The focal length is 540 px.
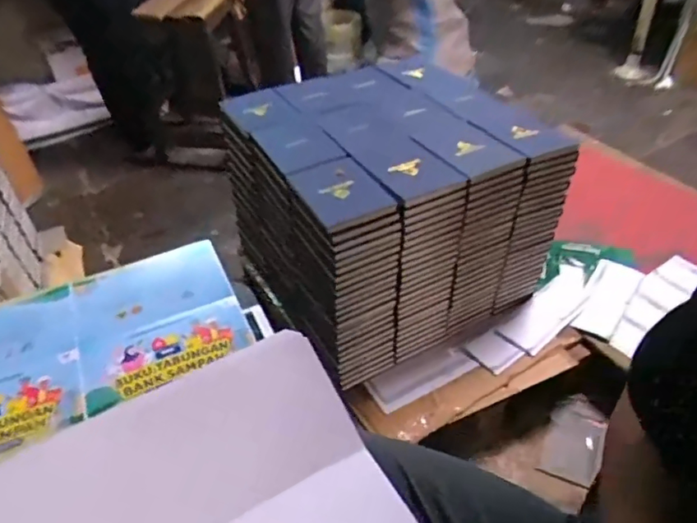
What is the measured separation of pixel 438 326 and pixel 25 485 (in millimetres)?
1045

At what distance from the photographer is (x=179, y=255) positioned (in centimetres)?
62.2

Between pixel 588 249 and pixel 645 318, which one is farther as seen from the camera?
pixel 588 249

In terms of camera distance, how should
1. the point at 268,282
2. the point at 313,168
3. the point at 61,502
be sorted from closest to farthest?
the point at 61,502 → the point at 313,168 → the point at 268,282

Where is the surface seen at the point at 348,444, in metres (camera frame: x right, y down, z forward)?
(0.000, 0.147, 0.438)

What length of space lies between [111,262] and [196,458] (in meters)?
1.74

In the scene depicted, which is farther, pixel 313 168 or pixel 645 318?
pixel 645 318

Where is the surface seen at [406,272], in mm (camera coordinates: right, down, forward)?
(125, 24, 1170)

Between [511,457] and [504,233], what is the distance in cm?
52.8

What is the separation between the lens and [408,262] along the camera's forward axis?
3.768ft

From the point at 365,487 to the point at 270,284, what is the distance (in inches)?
45.66

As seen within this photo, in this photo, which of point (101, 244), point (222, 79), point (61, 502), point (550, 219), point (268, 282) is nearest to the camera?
point (61, 502)

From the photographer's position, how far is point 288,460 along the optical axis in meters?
0.43

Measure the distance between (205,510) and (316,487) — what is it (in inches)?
3.33

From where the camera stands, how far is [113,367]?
1.607 feet

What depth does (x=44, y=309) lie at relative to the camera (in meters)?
0.55

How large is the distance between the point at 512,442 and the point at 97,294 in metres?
1.07

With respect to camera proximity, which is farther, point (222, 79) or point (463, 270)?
point (222, 79)

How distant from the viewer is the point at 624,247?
5.598 ft

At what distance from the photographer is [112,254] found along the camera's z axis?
202.4 centimetres

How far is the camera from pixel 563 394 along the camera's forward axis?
4.343 feet

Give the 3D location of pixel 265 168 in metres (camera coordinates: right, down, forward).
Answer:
(-0.189, -0.209, 1.228)

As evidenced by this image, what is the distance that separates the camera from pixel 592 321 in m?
1.40
